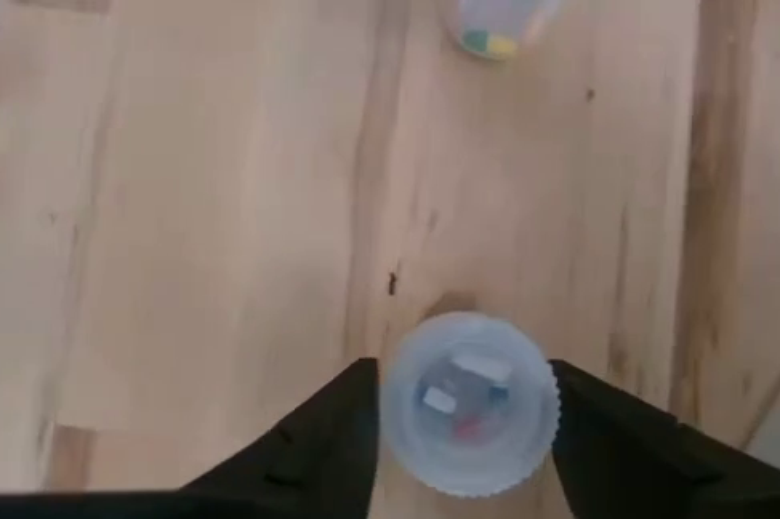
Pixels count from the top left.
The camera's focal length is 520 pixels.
- the small whitish pill bottle camera range: 9 centimeters
- gripper opening for the small whitish pill bottle: 3 centimeters
